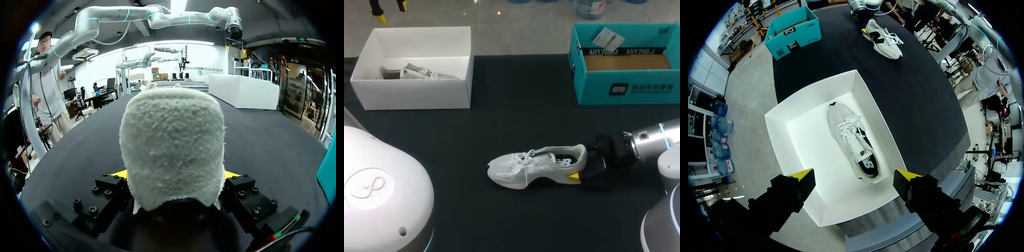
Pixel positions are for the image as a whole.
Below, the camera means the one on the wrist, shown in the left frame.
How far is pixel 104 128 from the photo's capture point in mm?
274

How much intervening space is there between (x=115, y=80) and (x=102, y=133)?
88.73 inches

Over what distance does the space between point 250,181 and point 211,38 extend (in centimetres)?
552.8

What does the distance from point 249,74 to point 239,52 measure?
5.870 feet

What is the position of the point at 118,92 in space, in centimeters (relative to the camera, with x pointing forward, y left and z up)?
(198.8, 119.9, 77.5)

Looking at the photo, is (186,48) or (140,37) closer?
(186,48)

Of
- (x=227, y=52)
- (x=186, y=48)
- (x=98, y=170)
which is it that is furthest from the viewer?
(x=227, y=52)

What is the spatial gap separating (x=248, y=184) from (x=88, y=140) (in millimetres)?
319

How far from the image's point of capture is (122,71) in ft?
5.48

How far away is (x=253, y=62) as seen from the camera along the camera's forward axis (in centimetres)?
255.2

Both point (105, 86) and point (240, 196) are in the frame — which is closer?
point (240, 196)

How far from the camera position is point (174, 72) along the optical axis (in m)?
3.97

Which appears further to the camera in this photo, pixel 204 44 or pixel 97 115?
pixel 204 44

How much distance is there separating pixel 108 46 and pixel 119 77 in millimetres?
3685

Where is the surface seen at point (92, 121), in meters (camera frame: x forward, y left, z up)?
(0.338, 0.325, 0.030)

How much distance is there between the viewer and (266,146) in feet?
0.57

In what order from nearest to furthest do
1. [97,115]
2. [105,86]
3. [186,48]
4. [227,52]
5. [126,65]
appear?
[97,115] < [186,48] < [126,65] < [227,52] < [105,86]

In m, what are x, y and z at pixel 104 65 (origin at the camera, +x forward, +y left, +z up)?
(3.775, 3.414, 3.046)

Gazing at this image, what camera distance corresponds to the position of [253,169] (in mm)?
131

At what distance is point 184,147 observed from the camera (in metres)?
0.06

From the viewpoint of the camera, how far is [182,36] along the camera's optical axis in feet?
11.31

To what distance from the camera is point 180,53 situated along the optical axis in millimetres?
1409

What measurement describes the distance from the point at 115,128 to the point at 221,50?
5.50 meters
